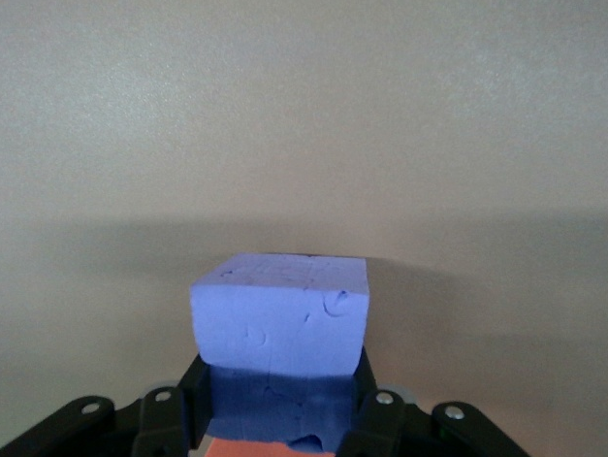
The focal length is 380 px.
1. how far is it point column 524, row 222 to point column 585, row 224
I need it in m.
Approximately 0.027 m.
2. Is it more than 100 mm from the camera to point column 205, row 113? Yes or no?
Yes.
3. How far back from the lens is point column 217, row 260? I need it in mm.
Approximately 203 mm.
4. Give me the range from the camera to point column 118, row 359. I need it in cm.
Approximately 22.5 cm.
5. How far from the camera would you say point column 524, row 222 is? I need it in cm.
Approximately 17.6 cm.
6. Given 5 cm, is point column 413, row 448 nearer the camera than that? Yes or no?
No.
